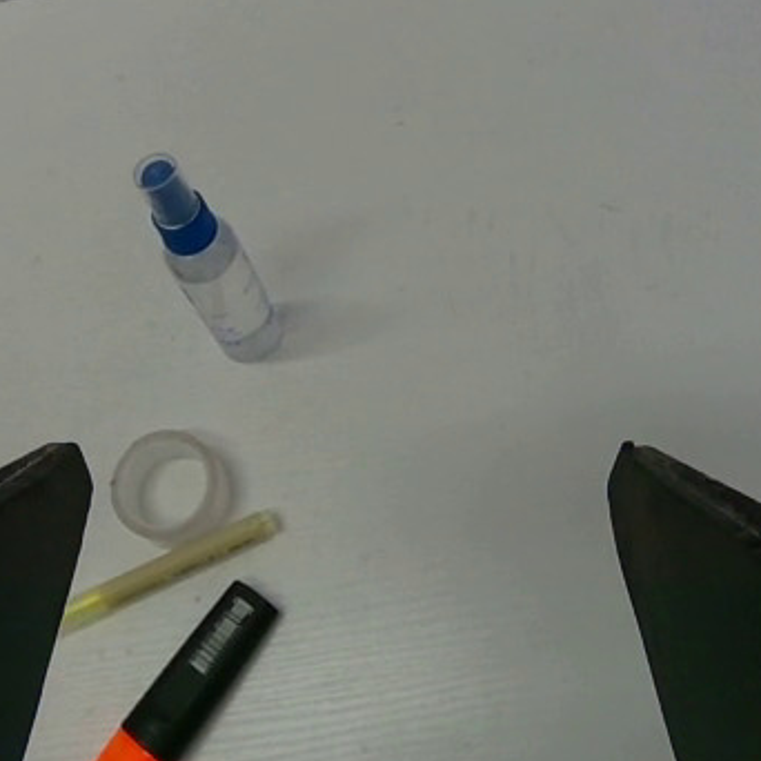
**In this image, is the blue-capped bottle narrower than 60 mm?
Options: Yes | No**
Yes

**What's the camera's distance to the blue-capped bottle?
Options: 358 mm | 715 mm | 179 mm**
358 mm

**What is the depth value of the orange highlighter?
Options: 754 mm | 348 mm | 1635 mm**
348 mm

